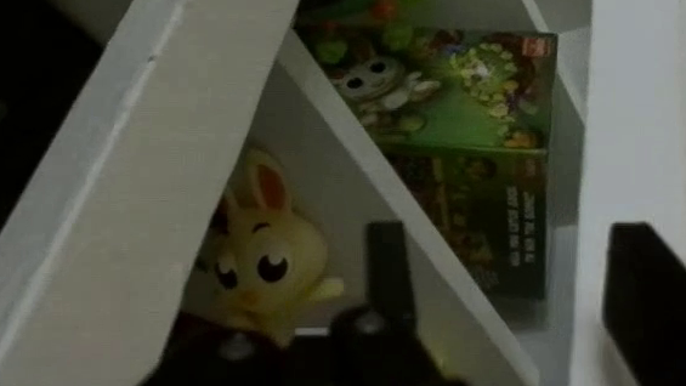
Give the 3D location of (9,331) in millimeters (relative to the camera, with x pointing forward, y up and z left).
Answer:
(201, -31, 75)

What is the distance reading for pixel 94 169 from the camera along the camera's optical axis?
0.755ft

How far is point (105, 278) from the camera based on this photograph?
0.226 metres

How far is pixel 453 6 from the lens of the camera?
0.666 m

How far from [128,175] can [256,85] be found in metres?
0.070

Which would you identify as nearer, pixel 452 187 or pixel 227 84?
pixel 227 84

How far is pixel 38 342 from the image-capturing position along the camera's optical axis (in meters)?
0.206

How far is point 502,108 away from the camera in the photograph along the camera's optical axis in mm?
626

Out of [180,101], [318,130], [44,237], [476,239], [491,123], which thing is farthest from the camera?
[476,239]

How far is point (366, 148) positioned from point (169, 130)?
16.5cm

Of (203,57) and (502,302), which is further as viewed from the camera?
(502,302)

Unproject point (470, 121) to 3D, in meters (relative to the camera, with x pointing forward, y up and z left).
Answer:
(0.623, 0.050, -0.089)

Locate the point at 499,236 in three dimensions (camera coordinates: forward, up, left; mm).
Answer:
(676, -32, -119)

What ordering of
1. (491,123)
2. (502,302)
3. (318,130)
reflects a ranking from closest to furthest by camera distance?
(318,130) < (491,123) < (502,302)

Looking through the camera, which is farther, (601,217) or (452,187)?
(452,187)

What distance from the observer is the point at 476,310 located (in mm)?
483

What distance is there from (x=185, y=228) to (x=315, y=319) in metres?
0.212

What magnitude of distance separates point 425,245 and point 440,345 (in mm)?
85

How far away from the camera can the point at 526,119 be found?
2.024 feet

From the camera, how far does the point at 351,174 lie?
0.405 m

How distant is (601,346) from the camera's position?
0.196 meters

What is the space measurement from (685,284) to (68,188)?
0.154 meters

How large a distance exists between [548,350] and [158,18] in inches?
23.07
